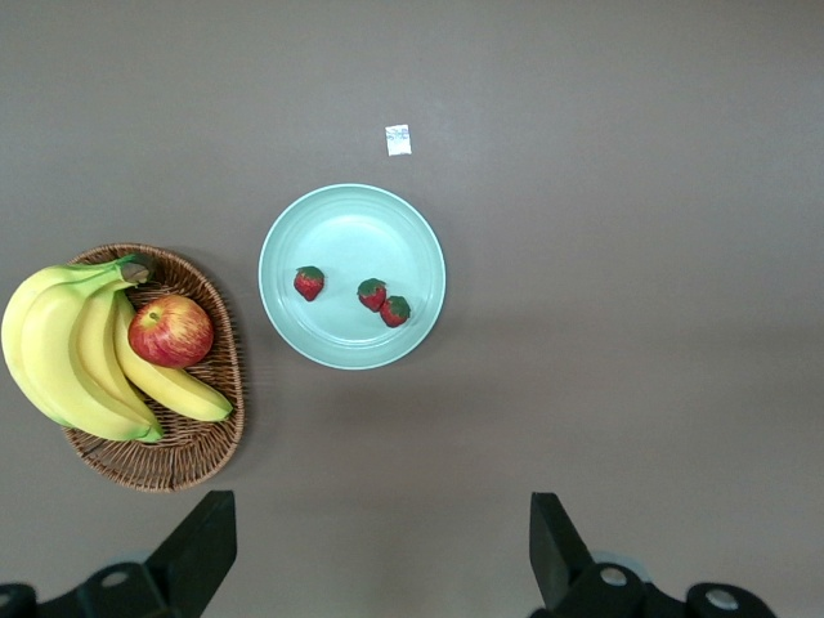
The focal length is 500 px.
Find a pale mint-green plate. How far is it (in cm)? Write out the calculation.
Pixel: (358, 232)
Endpoints: (259, 276), (444, 276)
Apparent size = 444 - 259 = 185 px
Real size ≈ 19.7 cm
Depth = focal length * real size / apparent size = 500 * 19.7 / 185 = 53.2 cm
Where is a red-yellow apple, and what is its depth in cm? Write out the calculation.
Pixel: (170, 328)
Endpoints: (137, 313), (209, 350)
Apparent size = sqrt((209 - 137)^2 + (350 - 313)^2) = 81 px
Real size ≈ 7.8 cm
Depth = focal length * real size / apparent size = 500 * 7.8 / 81 = 48.1 cm
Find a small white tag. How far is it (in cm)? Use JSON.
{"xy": [399, 144], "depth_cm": 52.7}
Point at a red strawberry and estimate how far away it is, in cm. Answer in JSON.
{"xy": [310, 277], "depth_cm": 51.7}
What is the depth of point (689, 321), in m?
0.56
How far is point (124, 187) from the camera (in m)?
0.53
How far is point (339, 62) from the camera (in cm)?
51.1
